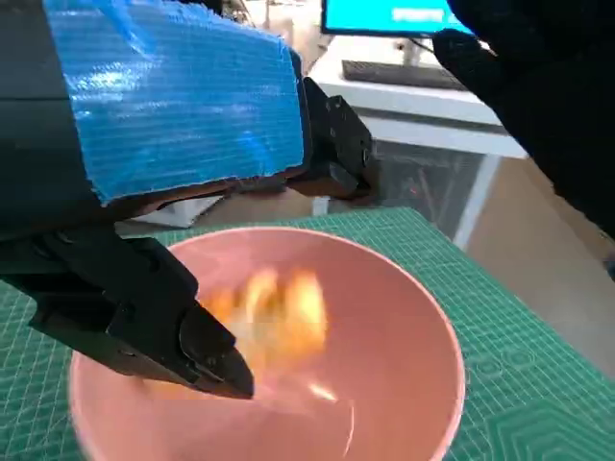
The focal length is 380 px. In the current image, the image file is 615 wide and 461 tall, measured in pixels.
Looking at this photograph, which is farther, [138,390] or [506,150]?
[506,150]

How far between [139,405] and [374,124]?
0.948m

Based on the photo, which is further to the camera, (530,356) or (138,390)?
(530,356)

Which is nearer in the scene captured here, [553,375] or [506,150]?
[553,375]

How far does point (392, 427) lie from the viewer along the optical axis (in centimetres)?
20.8

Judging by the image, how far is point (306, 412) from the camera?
0.247 m

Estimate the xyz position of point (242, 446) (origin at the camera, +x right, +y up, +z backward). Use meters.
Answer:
(-0.038, -0.127, -0.222)

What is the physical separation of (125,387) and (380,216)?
0.381 metres

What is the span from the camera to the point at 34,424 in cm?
23.6

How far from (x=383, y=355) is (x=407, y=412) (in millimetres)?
48

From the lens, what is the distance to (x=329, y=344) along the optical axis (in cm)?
28.1

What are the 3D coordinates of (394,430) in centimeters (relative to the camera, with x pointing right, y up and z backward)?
(4.8, -10.8, -20.5)

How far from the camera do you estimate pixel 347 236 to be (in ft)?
1.490

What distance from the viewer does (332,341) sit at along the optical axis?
281 millimetres

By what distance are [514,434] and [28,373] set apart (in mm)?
342

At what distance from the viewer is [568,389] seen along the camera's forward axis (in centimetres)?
29.1

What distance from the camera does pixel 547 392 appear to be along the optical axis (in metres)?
0.287
